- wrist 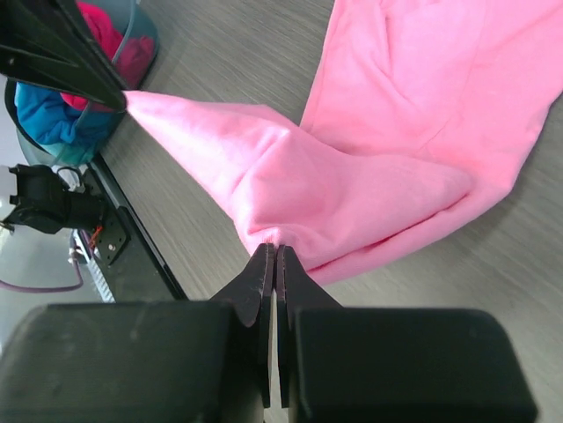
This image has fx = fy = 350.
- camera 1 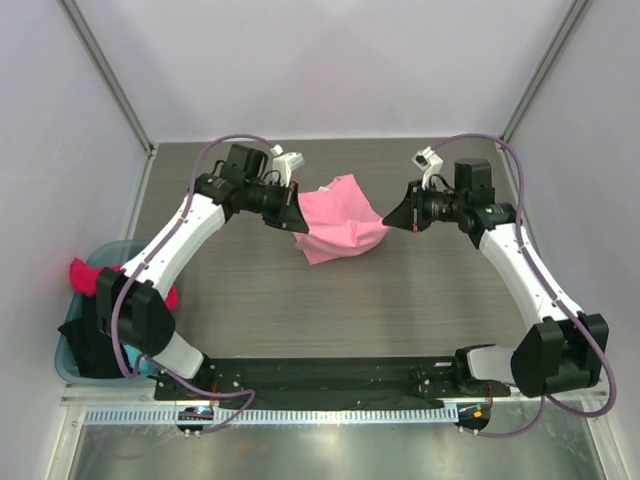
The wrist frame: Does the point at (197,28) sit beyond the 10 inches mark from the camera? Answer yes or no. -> yes
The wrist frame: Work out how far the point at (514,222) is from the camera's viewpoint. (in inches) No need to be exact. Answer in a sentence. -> I'd estimate 11 inches.
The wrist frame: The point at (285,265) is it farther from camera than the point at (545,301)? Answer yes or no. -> no
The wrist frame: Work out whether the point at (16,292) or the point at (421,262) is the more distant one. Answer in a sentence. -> I think the point at (16,292).
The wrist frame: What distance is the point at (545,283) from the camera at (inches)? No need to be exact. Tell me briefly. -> Maybe 11 inches.
